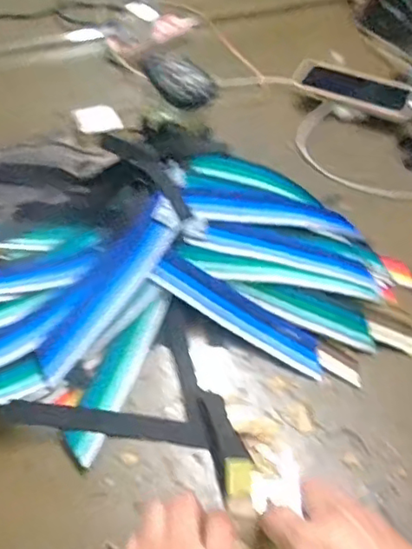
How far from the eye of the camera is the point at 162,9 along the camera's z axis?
2.811ft

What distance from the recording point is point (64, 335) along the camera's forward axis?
478 millimetres

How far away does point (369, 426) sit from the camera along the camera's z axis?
18.38 inches

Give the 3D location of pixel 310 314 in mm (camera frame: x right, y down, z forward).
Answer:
(92, 36, 521)

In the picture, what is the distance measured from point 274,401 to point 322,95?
1.512 ft

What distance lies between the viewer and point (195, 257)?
0.517 m

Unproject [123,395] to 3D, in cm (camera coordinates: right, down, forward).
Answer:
(-6.8, 9.8, 46.5)

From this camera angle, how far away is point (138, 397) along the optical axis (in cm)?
46.8

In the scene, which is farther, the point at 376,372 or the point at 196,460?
the point at 376,372

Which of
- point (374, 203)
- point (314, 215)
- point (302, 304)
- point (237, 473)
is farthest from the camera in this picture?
point (374, 203)

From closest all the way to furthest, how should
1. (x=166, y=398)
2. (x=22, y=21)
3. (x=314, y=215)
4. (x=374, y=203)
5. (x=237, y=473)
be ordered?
(x=237, y=473)
(x=166, y=398)
(x=314, y=215)
(x=374, y=203)
(x=22, y=21)

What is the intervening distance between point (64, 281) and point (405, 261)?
13.41 inches

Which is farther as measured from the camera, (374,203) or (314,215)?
(374,203)

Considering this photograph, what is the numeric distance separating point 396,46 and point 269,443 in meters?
0.735

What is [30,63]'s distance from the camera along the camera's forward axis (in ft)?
3.075

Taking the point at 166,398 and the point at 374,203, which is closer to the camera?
the point at 166,398

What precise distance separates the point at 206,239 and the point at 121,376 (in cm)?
14.5

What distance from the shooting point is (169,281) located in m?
0.508

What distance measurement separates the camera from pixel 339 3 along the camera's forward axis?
1023 millimetres

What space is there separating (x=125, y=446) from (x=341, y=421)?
0.563 feet

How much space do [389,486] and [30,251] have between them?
0.358 metres

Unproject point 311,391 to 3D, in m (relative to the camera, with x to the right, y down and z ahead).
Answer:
(0.086, 0.096, 0.485)

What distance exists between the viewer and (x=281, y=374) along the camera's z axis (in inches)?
19.38
